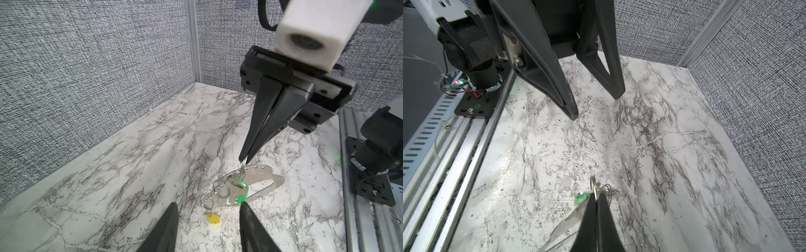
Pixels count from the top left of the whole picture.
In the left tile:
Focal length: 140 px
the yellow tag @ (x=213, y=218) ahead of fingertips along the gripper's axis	13 cm.
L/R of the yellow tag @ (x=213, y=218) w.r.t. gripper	Right.
